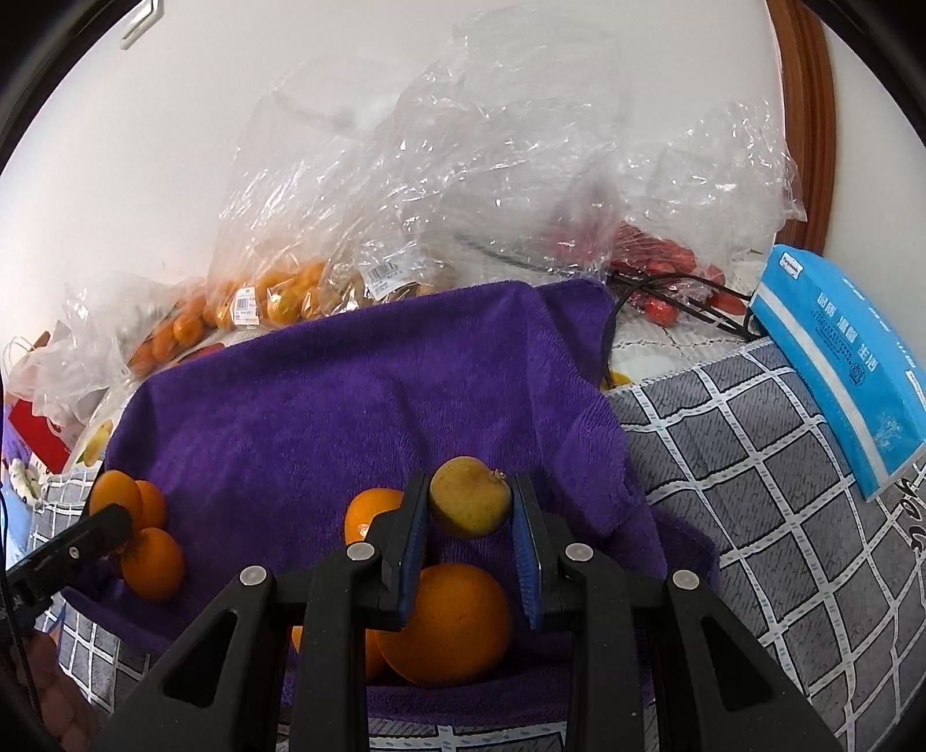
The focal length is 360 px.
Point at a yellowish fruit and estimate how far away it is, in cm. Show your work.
Location: (470, 497)
Edges: (430, 497), (510, 497)
Apparent span = 510 - 430 = 80 px
Actual span ≈ 2.5 cm
Distance from the camera = focal length · actual span / apparent span = 360 · 2.5 / 80 = 11.2 cm
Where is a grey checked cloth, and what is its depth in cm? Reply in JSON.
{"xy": [734, 448], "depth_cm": 13.8}
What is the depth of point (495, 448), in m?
0.163
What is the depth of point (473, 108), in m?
0.160
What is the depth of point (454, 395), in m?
0.191
